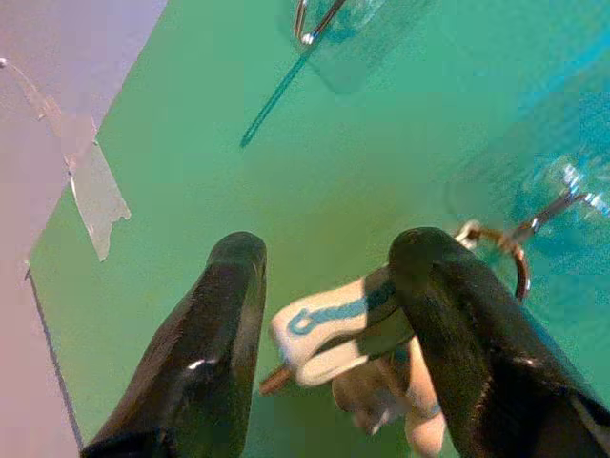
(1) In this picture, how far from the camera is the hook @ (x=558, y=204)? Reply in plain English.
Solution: In camera coordinates, the hook @ (x=558, y=204) has a depth of 10.9 centimeters.
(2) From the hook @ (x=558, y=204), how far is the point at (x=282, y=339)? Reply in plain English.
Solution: The distance from the hook @ (x=558, y=204) to the point at (x=282, y=339) is 8.6 centimeters.
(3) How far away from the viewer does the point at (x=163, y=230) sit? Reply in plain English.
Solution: Seen from the camera, the point at (x=163, y=230) lies at a depth of 20.8 centimeters.
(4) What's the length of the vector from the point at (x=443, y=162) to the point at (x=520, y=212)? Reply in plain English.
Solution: The straight-line distance between the point at (x=443, y=162) and the point at (x=520, y=212) is 2.8 centimeters.
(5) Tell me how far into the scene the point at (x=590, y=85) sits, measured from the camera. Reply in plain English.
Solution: The picture puts the point at (x=590, y=85) at a depth of 10.4 centimeters.
